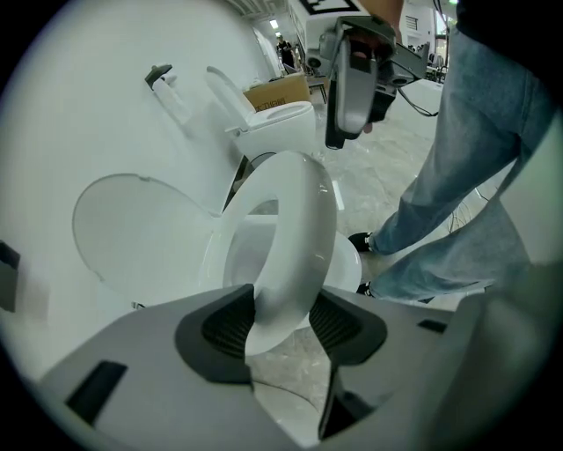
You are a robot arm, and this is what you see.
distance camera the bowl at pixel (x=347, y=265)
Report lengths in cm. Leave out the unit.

31.2

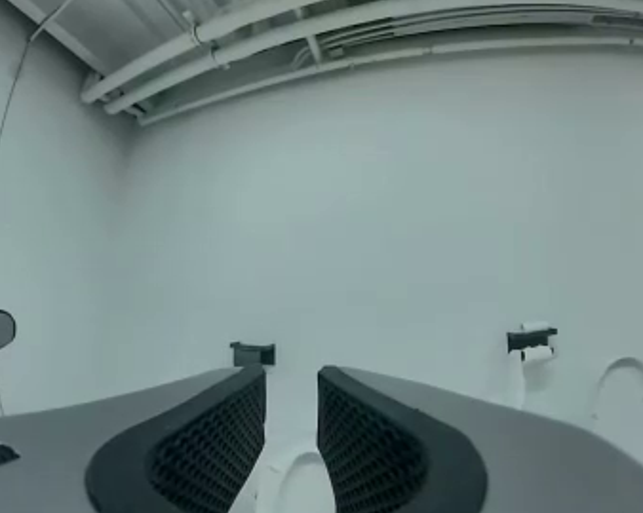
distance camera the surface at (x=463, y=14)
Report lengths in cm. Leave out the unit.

111.0

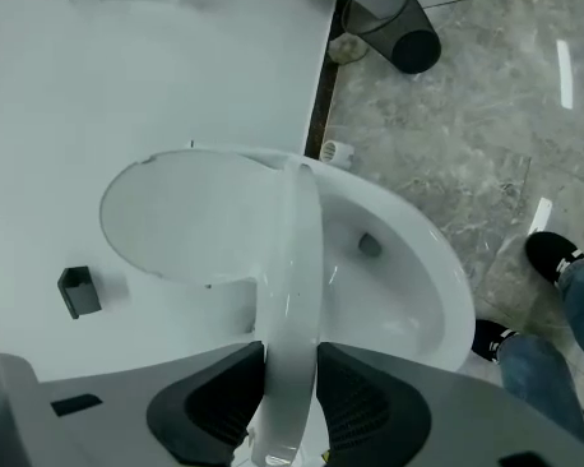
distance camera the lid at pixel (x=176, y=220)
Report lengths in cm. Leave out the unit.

42.5

